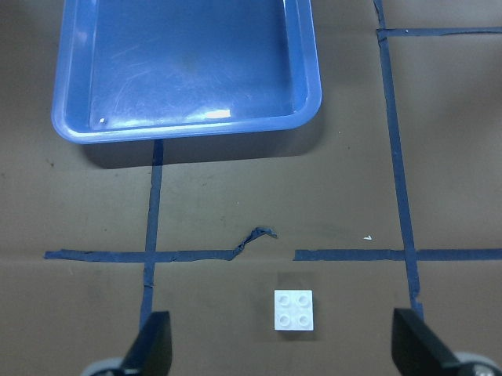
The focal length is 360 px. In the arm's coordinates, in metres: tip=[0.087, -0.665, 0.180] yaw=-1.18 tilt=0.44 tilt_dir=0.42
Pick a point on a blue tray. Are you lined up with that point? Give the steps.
Blue tray: pixel (152, 68)
Spot straight below the gripper: (271, 316)
Offset right in the picture ≈ -0.120 m
Offset up in the picture ≈ 0.258 m
Picture right, in the arm's axes = (cos(yaw), sin(yaw)) = (cos(-1.18), sin(-1.18)) = (0.381, -0.925)
Picture up, in the arm's axes = (-sin(yaw), cos(yaw)) = (0.925, 0.381)
Move = offset right × picture right + offset up × picture up = -0.120 × (0.381, -0.925) + 0.258 × (0.925, 0.381) = (0.193, 0.209) m
Goal = tip + move = (0.087, -0.665) + (0.193, 0.209) = (0.280, -0.456) m
Length of the move = √(0.193² + 0.209²) = 0.284 m
Lined up (within 0.02 m)? 0.284 ≥ 0.02, so no
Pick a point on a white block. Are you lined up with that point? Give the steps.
White block: pixel (293, 305)
Spot straight below the gripper: (271, 316)
Offset right in the picture ≈ 0.019 m
Offset up in the picture ≈ 0.009 m
Picture right, in the arm's axes = (cos(yaw), sin(yaw)) = (cos(-1.18), sin(-1.18)) = (0.381, -0.925)
Picture up, in the arm's axes = (-sin(yaw), cos(yaw)) = (0.925, 0.381)
Move = offset right × picture right + offset up × picture up = 0.019 × (0.381, -0.925) + 0.009 × (0.925, 0.381) = (0.016, -0.014) m
Goal = tip + move = (0.087, -0.665) + (0.016, -0.014) = (0.103, -0.679) m
Length of the move = √(0.016² + (-0.014)²) = 0.021 m
Lined up (within 0.02 m)? 0.021 ≥ 0.02, so no
